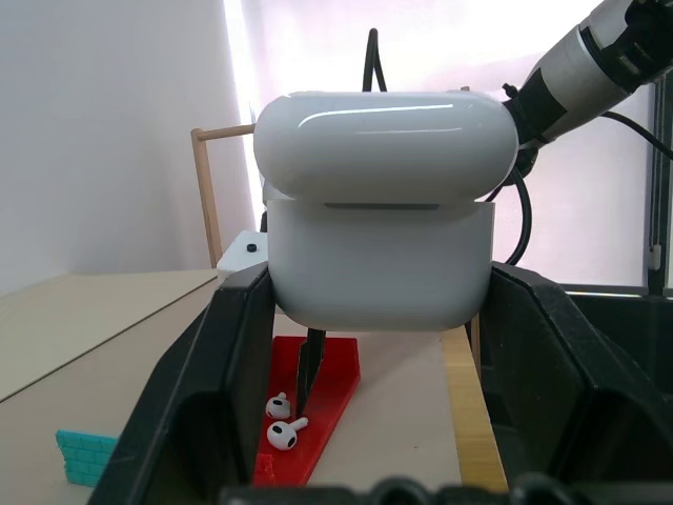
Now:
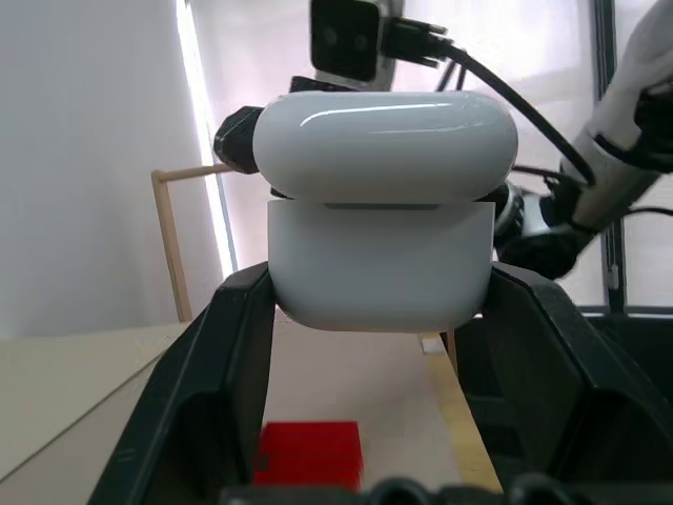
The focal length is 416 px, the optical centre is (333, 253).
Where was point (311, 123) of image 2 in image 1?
moved
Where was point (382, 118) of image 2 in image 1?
moved
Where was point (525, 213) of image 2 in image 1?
[539, 153]
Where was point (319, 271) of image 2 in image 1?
moved
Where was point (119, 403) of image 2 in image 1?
[147, 323]
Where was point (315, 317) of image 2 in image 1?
on the gripper
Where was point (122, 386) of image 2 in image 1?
[152, 311]
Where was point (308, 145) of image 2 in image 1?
moved
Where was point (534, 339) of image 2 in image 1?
on the gripper
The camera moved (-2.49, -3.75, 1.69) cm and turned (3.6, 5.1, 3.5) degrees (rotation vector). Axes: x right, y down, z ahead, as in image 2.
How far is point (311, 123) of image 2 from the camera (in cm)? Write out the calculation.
Match in image 1: it moved, so can't triangulate
Estimated depth ≈ 7.5 cm
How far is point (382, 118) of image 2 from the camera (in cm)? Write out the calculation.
Match in image 1: it moved, so can't triangulate
Estimated depth ≈ 7.4 cm
